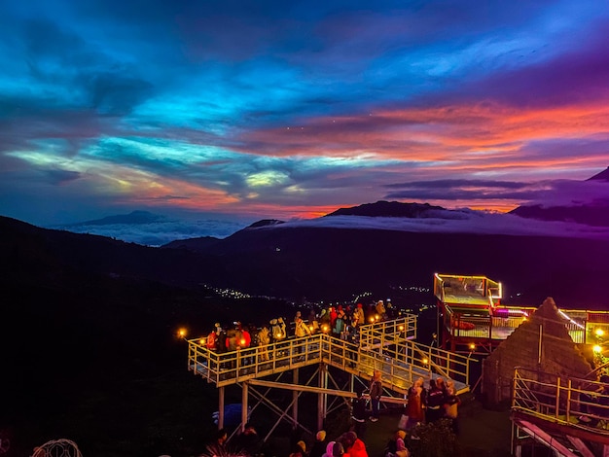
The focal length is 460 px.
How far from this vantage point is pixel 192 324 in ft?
212

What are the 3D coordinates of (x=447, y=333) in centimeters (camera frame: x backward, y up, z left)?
(-2484, -573, -779)

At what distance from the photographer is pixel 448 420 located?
1435 centimetres

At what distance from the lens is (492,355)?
2128 centimetres

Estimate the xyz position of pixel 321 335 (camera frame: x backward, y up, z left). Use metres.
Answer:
(-20.89, -4.90, -0.78)

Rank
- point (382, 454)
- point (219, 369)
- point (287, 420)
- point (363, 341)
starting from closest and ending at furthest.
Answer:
point (382, 454) → point (219, 369) → point (363, 341) → point (287, 420)

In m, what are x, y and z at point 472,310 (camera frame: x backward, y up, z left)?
(-24.88, -4.47, -9.12)

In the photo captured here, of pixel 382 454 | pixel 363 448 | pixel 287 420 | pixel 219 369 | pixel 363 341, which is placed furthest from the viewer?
pixel 287 420

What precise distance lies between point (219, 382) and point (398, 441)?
8.47 meters

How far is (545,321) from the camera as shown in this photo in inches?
763

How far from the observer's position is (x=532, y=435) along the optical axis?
1435 centimetres

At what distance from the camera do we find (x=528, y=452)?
55.8ft

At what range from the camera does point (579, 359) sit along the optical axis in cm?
1792

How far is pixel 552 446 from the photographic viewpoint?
45.4ft

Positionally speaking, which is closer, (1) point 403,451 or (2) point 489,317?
(1) point 403,451

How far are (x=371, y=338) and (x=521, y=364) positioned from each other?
680 centimetres

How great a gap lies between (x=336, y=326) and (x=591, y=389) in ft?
34.8

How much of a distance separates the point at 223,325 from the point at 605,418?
197ft

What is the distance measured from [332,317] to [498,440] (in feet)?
29.1

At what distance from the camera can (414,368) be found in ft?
66.3

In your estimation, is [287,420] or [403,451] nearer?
[403,451]

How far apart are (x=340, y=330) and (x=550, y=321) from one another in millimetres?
9124

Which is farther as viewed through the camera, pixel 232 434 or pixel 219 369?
pixel 232 434
